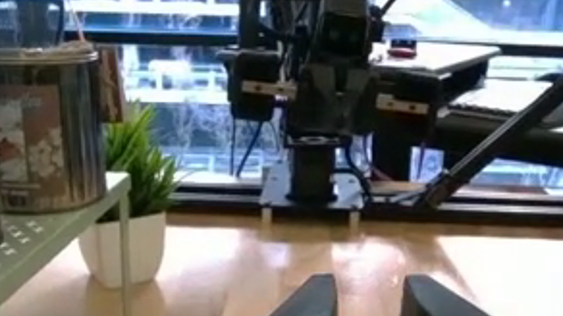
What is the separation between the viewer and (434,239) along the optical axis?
2.357ft

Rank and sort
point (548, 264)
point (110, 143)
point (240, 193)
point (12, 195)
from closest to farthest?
point (12, 195) < point (110, 143) < point (548, 264) < point (240, 193)

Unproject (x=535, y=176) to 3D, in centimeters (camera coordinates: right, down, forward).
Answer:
(40.7, 3.0, 98.3)

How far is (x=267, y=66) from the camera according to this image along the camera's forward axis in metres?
0.572

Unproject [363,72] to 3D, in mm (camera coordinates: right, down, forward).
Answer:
(74, -77, 568)

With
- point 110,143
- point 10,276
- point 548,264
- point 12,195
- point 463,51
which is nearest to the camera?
point 10,276

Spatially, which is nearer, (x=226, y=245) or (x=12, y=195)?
(x=12, y=195)

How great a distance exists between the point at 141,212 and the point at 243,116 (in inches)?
5.09

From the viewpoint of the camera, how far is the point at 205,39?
11.480 feet

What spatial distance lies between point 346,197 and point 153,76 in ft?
9.687

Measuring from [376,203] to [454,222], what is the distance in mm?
101

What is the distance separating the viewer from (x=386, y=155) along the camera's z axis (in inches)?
45.47

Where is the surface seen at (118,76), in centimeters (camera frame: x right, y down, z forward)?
(-11.0, -5.5, 43.3)

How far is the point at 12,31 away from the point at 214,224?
3.141 metres

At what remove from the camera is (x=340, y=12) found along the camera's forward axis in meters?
0.574

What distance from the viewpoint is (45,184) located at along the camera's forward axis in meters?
0.372

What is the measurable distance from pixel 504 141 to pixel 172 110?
9.924 ft

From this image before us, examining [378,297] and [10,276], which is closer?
[10,276]

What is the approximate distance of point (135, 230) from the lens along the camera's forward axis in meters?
0.571

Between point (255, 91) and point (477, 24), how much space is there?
9.963 ft

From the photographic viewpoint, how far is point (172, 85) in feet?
11.759

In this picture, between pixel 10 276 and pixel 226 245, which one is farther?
pixel 226 245

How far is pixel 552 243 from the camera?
0.712m
